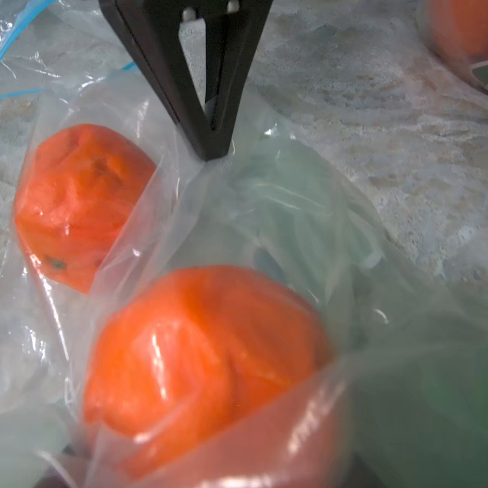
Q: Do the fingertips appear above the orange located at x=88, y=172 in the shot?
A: No.
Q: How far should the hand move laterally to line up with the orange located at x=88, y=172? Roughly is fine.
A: 6 cm to the left or so.
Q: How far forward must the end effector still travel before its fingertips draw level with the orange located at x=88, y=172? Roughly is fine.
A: Something like 8 cm.
